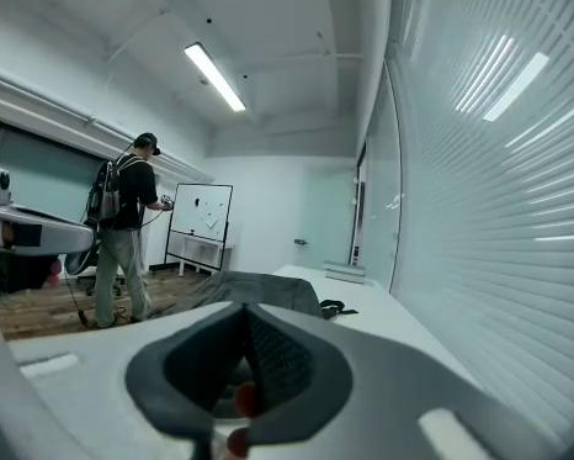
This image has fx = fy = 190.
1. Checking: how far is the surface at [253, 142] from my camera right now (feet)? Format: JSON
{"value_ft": 11.9}
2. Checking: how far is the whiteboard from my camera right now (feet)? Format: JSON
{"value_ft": 9.6}
